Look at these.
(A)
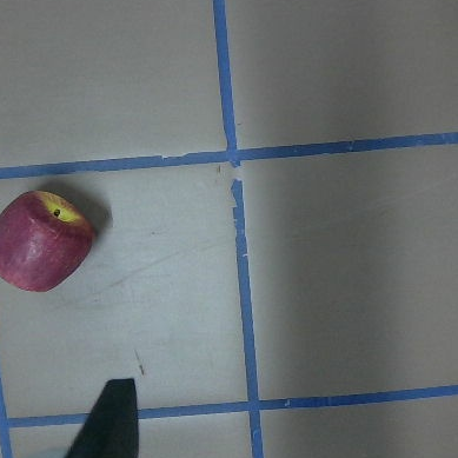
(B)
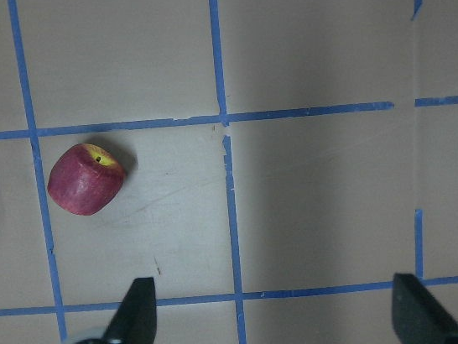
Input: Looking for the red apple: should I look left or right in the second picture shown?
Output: Left.
